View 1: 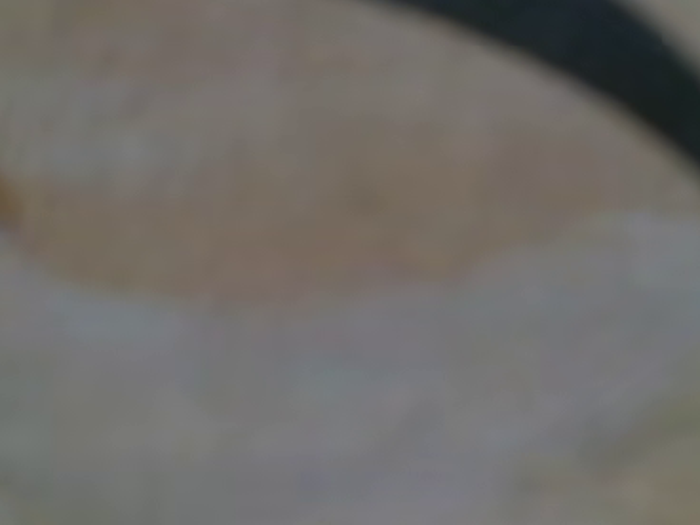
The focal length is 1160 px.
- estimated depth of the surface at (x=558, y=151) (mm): 196
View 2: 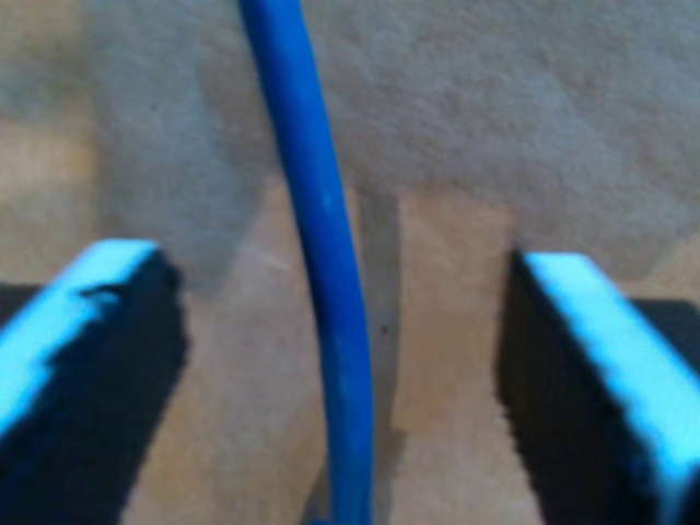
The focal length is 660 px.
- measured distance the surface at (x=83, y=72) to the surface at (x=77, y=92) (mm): 6
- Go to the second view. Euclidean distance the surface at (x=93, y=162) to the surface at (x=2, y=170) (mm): 26
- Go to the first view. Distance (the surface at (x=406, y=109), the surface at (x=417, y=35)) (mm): 13
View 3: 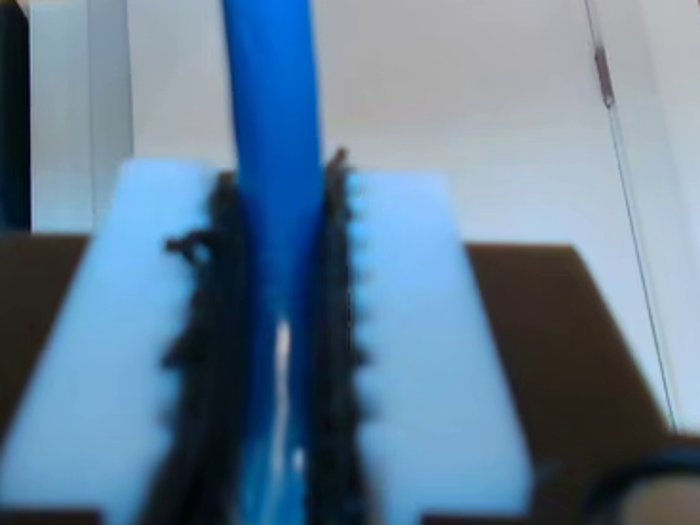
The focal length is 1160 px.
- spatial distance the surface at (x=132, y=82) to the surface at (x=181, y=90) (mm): 73
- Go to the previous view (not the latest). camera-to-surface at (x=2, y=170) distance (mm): 186
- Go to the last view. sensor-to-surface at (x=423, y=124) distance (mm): 1684
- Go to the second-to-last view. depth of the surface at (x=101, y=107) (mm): 178
